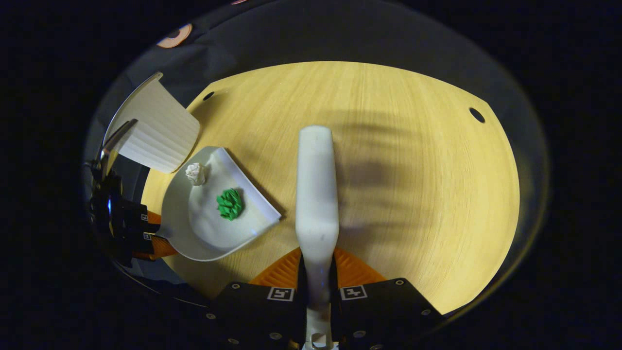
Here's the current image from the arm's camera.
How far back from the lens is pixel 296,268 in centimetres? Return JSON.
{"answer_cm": 10.3}
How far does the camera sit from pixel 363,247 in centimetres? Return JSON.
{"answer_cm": 14.7}
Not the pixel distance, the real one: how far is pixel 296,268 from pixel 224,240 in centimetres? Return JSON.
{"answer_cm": 13.1}
